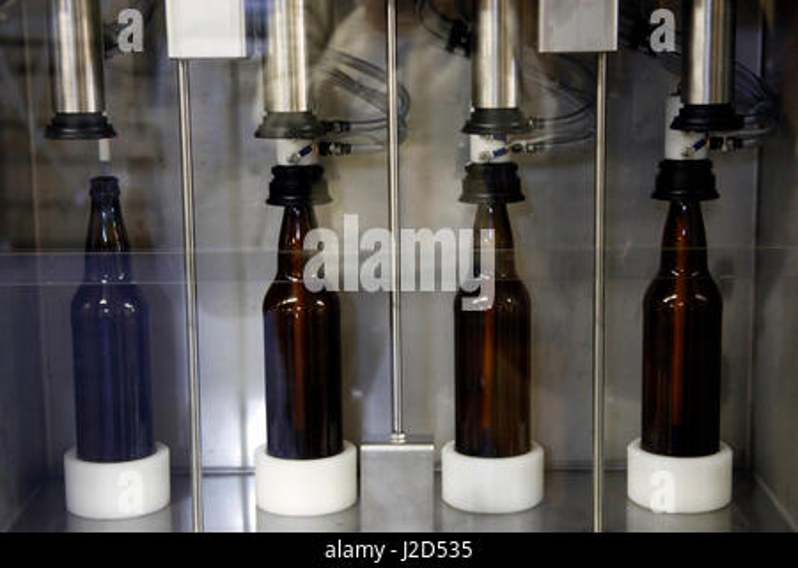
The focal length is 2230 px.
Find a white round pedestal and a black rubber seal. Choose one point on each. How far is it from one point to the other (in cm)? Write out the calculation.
White round pedestal: at (116, 487), depth ≈ 201.8 cm
Black rubber seal: at (708, 118), depth ≈ 197.0 cm
Gap in the image plane ≈ 62.3 cm
Depth gap = 201.8 - 197.0 = 4.8 cm
Straight-line distance = √(gap in the image plane² + depth gap²) = √(62.3² + 4.8²) = 62.5 cm
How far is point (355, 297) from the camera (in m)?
2.002
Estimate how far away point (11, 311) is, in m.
2.025
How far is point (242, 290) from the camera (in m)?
2.006
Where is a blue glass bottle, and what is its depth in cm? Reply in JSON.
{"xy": [110, 343], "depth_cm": 201.7}
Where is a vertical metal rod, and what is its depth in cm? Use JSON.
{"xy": [600, 309], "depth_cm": 200.0}
